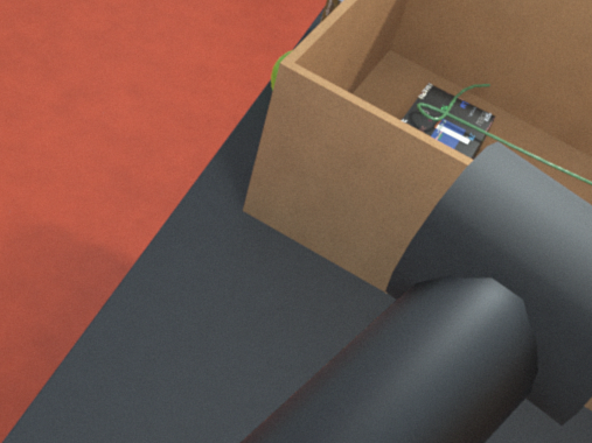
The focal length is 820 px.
Depth of point column 473, row 331 from the viewer?
Answer: 311 millimetres
how far point column 270, row 67 from point column 315, row 183
Answer: 1379 millimetres
Measure point column 562, row 121 to point column 473, row 331, straight line.
Answer: 873 millimetres
Of point column 562, row 121 and point column 315, row 183, which has the smaller depth?
Answer: point column 315, row 183
What's the range from the camera to point column 83, row 2?
Answer: 2178 millimetres
Depth reading at point column 249, row 153?
Answer: 994 millimetres
I'd like the distance from the camera to point column 526, row 89.
Answer: 1106 millimetres
